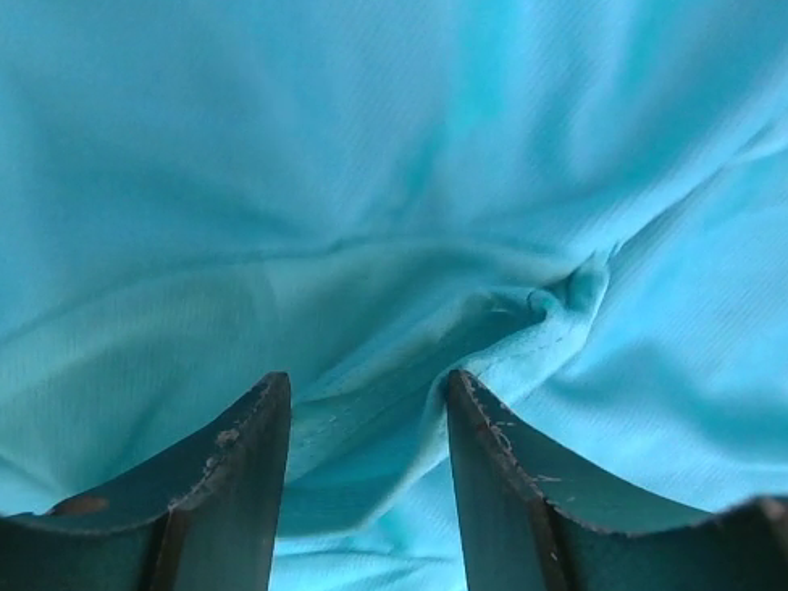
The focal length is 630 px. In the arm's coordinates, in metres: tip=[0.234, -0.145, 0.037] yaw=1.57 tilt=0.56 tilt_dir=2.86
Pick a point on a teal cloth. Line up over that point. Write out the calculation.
Teal cloth: pixel (564, 159)
Where the gripper would land: (354, 354)
Error right in the picture ≈ 0.057 m
Error up in the picture ≈ 0.048 m
Picture right, in the arm's axes = (cos(yaw), sin(yaw)) = (cos(1.57), sin(1.57)) = (0.001, 1.000)
Picture up, in the arm's axes = (-sin(yaw), cos(yaw)) = (-1.000, 0.001)
Move = error right · picture right + error up · picture up = 0.057 · (0.001, 1.000) + 0.048 · (-1.000, 0.001) = (-0.048, 0.057) m
New position = tip + move = (0.234, -0.145) + (-0.048, 0.057) = (0.186, -0.088) m
Length of the move = √((-0.048)² + 0.057²) = 0.075 m
Lined up to begin with (within 0.02 m)? 0.075 ≥ 0.02, so no
